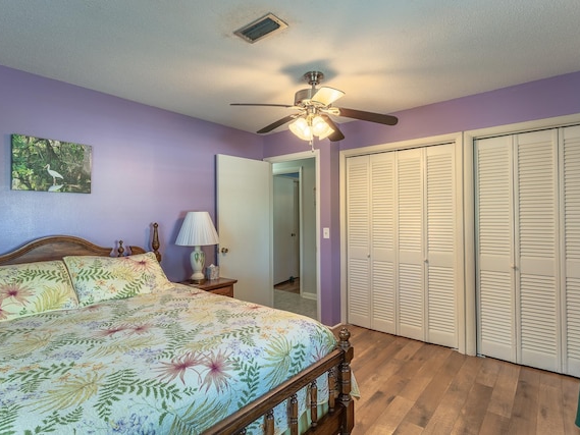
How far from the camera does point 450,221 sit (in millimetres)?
2914

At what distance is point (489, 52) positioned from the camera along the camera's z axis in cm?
200

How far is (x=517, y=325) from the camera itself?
2.58m

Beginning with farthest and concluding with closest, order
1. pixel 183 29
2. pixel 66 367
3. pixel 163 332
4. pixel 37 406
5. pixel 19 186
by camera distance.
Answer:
pixel 19 186 → pixel 183 29 → pixel 163 332 → pixel 66 367 → pixel 37 406

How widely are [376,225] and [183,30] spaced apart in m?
2.51

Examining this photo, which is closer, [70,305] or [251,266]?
[70,305]

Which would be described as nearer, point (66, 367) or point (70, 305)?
point (66, 367)

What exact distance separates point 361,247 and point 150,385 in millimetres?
2783

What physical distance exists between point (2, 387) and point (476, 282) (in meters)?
3.16

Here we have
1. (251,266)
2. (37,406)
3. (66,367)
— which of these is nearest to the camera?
(37,406)

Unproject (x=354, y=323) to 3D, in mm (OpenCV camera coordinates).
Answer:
(750, 1234, 3582)

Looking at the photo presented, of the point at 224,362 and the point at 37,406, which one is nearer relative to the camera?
the point at 37,406

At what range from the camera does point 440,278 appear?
2982 millimetres

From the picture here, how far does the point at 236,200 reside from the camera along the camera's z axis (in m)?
3.67

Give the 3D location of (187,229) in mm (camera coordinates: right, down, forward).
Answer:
(-993, 119, 3013)

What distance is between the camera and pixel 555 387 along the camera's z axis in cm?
223

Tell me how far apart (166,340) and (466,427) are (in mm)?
1827

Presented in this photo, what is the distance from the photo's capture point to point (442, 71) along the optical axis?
227cm

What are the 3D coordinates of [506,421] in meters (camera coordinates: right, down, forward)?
(1.34, 1.26, 1.89)

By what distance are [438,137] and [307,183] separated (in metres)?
2.49

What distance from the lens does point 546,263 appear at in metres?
2.45

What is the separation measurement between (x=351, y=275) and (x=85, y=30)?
3139mm

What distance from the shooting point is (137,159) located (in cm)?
292
